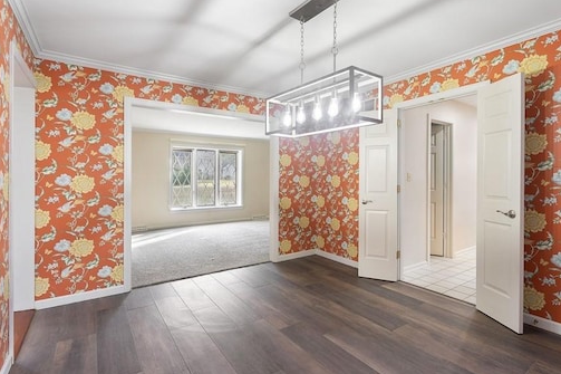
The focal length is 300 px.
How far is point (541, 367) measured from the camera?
193 cm

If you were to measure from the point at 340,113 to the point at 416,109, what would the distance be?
2611 millimetres

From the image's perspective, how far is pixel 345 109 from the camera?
1958mm

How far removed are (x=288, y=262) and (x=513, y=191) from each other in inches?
116

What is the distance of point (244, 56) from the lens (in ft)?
9.92

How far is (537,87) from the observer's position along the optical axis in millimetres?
2400

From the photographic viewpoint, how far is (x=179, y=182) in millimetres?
7992

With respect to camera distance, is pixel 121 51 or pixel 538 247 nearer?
pixel 538 247

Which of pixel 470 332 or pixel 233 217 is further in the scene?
pixel 233 217

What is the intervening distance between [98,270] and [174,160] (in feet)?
16.0

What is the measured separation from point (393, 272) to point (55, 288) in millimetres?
3616

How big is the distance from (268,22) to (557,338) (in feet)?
11.0

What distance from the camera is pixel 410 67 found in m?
3.25

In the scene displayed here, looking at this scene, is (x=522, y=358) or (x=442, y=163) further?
(x=442, y=163)

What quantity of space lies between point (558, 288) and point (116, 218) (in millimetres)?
4219

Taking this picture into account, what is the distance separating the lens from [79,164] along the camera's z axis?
322cm

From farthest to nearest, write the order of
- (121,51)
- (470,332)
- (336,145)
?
(336,145), (121,51), (470,332)

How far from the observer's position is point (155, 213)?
7562 mm

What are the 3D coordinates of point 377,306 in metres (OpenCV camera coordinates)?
(0.96, 1.16, 2.91)

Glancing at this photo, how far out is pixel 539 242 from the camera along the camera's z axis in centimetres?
242

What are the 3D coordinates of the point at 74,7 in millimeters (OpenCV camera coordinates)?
(-1486, -1304, 2226)

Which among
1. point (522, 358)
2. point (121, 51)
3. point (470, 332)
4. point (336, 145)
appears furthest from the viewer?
point (336, 145)

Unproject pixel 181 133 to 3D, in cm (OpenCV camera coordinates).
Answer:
(-250, -138, 776)
